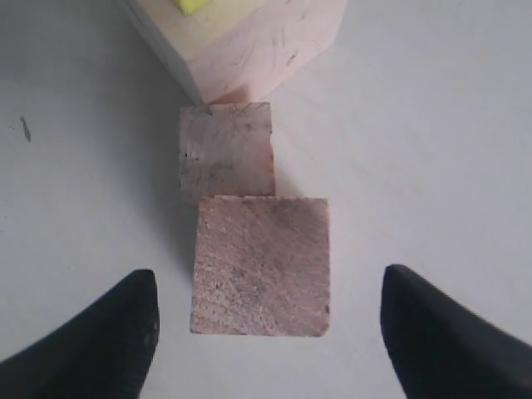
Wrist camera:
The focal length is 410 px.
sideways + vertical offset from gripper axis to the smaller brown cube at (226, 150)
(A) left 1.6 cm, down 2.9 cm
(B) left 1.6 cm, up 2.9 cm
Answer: (B)
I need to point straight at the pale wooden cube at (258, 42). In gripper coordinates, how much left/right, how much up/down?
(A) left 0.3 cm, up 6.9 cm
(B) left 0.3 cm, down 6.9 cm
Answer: (A)
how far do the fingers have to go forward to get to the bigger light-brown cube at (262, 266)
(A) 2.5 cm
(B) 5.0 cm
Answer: (A)
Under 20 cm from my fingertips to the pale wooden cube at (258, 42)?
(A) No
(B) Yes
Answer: (B)
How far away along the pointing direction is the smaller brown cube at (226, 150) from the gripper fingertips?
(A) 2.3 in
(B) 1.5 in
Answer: (A)
